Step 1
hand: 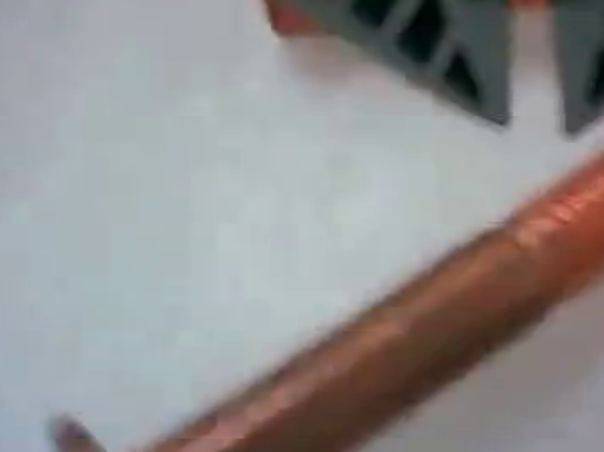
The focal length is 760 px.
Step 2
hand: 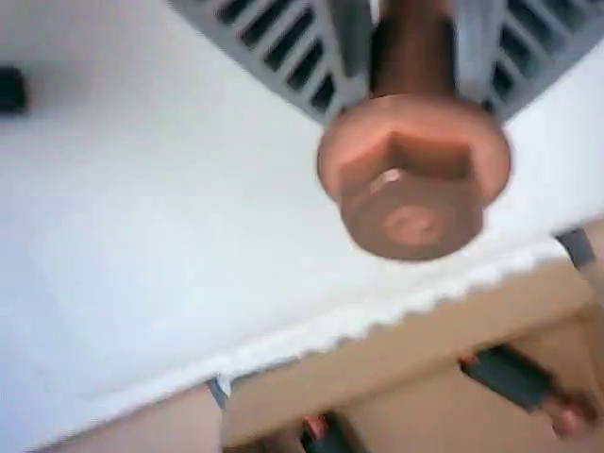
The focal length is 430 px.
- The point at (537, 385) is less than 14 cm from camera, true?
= no
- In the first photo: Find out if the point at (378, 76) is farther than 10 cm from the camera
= yes
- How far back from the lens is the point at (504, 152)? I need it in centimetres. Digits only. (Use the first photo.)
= 16.3
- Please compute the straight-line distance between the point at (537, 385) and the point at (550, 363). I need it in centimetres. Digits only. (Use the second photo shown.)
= 2.4
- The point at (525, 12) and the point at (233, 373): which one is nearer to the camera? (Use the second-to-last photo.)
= point at (525, 12)
